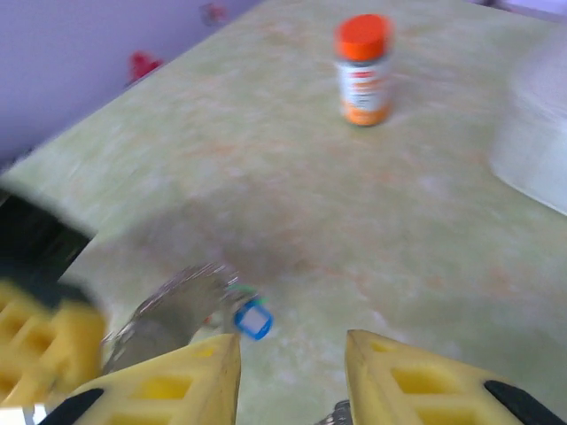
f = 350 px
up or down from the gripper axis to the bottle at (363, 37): Up.
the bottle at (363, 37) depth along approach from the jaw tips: 29.8 cm.
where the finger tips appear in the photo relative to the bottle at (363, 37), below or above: Below.
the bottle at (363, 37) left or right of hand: Right.
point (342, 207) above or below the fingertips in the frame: Above.
